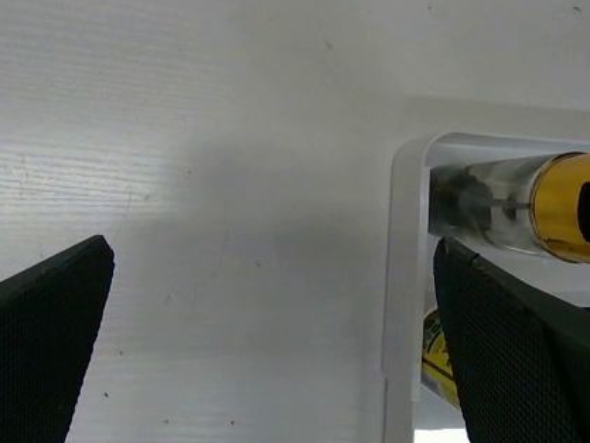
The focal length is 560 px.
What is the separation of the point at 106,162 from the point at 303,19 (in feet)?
0.426

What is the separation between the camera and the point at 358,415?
0.315 m

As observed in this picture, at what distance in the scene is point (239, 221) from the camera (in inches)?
11.70

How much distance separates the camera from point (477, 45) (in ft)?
1.039

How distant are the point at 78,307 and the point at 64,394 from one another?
0.019 metres

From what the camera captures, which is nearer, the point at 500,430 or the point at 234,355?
the point at 500,430

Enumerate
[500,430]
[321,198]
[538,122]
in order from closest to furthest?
[500,430], [321,198], [538,122]

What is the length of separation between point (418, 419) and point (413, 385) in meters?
0.046

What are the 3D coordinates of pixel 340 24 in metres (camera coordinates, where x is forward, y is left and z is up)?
(0.301, -0.025, 0.109)

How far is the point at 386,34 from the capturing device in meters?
0.306

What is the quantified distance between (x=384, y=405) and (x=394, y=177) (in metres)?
0.127

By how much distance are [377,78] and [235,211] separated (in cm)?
10.8

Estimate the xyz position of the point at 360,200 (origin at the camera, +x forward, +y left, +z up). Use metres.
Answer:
(0.309, -0.036, 0.012)

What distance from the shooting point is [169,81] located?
28.6cm

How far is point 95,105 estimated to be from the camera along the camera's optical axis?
0.280 meters

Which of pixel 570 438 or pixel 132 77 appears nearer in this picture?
pixel 570 438

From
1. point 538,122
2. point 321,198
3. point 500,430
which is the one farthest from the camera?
point 538,122

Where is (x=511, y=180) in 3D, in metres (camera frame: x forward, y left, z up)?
(0.222, -0.087, 0.017)

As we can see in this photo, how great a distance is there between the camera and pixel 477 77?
0.318m

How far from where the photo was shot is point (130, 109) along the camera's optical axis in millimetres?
284

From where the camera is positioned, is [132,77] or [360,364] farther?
[360,364]

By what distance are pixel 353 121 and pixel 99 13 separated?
14.5 cm

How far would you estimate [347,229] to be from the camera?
1.012 ft
